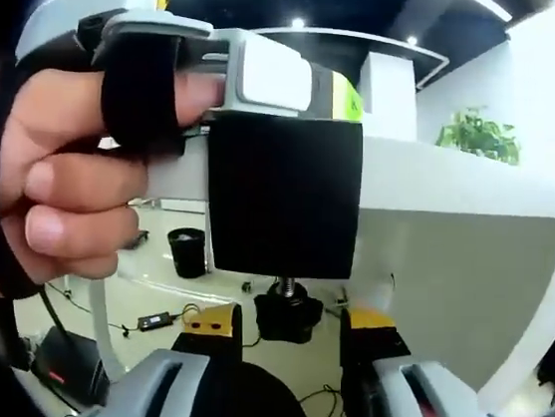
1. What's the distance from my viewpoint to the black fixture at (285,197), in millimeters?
roughly 65 millimeters
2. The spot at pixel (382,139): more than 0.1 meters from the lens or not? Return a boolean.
false
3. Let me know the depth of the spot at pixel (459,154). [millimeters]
roughly 55 millimeters
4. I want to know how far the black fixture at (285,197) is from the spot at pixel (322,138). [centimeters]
roughly 2.1 centimeters
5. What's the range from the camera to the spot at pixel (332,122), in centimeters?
roughly 5.8 centimeters
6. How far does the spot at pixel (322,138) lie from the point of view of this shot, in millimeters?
roughly 60 millimeters
